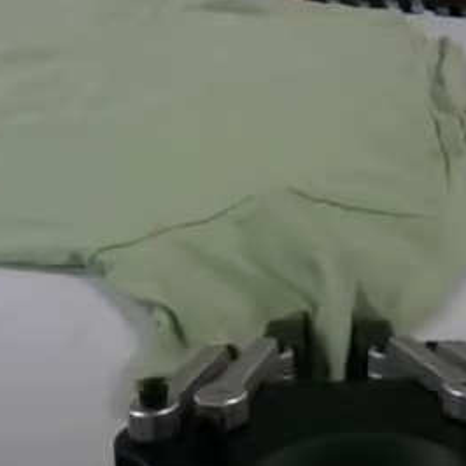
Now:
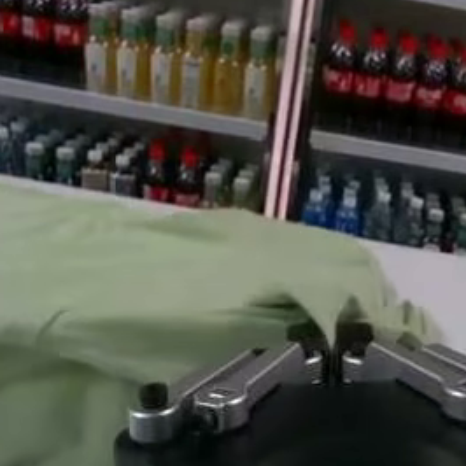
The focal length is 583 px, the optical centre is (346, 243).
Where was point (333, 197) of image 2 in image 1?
hidden
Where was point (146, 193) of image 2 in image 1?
hidden
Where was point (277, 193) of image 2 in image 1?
hidden
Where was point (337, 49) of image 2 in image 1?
out of view
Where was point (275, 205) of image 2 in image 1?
hidden
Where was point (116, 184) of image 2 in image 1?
hidden
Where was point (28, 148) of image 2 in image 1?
out of view
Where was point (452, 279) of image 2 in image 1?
out of view
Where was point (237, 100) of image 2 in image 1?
out of view
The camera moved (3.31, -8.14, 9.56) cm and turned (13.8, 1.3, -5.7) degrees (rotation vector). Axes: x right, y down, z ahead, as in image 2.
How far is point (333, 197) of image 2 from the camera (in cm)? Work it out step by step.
In image 1: hidden, so can't triangulate
Estimated depth ≈ 151.2 cm
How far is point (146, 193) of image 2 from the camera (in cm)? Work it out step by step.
In image 1: hidden, so can't triangulate
Estimated depth ≈ 140.1 cm
